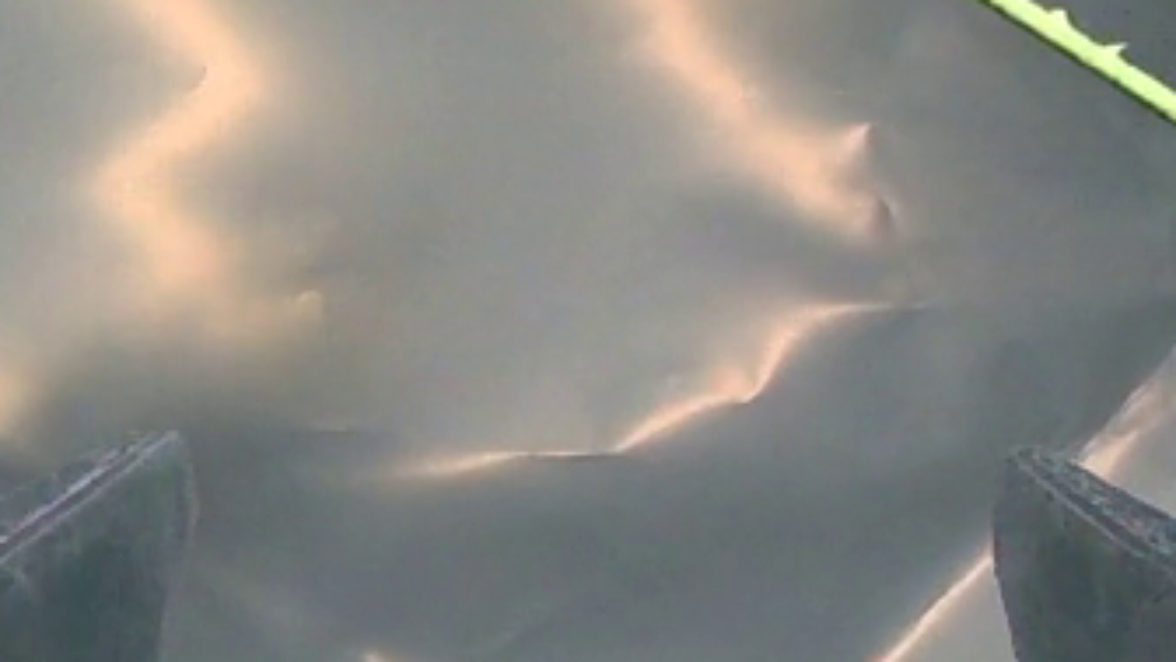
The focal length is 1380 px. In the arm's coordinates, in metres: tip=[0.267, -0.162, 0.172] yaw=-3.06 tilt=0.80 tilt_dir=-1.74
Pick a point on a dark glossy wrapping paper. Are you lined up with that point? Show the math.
Dark glossy wrapping paper: pixel (600, 271)
Going straight down, the gripper lands at: (421, 317)
Offset right in the image ≈ 0.039 m
Offset up in the image ≈ 0.009 m
Image right, in the arm's axes = (cos(yaw), sin(yaw)) = (cos(-3.06), sin(-3.06)) = (-0.997, -0.082)
Image up, in the arm's axes = (-sin(yaw), cos(yaw)) = (0.082, -0.997)
Move = offset right × image right + offset up × image up = 0.039 × (-0.997, -0.082) + 0.009 × (0.082, -0.997) = (-0.038, -0.012) m
Goal = tip + move = (0.267, -0.162) + (-0.038, -0.012) = (0.229, -0.174) m
Length of the move = √((-0.038)² + (-0.012)²) = 0.040 m
Lined up (within 0.02 m)? 0.040 ≥ 0.02, so no
